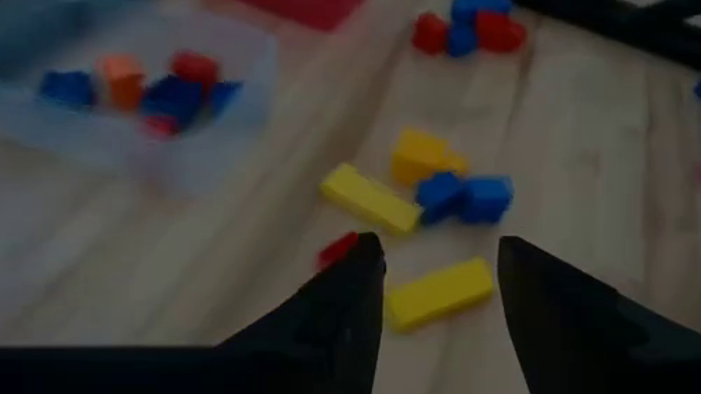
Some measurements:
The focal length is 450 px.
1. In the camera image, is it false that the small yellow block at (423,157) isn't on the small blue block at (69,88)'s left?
no
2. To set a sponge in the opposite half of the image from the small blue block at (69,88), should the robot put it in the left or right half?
right
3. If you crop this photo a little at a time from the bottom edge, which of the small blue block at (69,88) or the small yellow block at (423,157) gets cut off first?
the small yellow block
